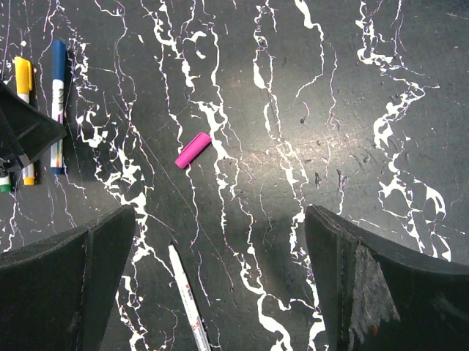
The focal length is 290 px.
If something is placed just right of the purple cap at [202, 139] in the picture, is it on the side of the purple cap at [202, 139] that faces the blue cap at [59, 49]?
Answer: no
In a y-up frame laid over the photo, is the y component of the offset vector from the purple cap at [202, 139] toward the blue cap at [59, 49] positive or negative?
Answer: positive
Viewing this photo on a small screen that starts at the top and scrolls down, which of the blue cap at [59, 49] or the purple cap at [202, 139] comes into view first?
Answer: the blue cap
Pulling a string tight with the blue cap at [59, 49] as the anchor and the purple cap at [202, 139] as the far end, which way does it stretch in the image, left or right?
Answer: right
